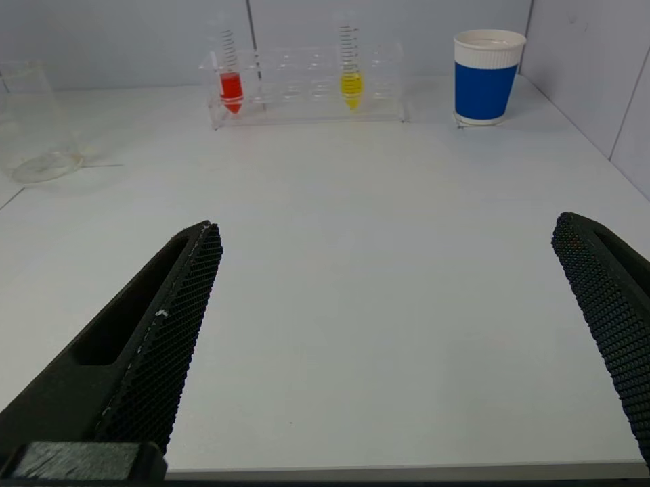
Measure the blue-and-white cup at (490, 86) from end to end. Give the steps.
Actual span ≈ 11.1 cm
Edges: (490, 30), (490, 124)
Apparent span = 124 - 30 = 94 px
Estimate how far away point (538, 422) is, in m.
0.226
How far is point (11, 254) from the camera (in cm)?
35.7
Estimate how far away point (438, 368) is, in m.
0.256
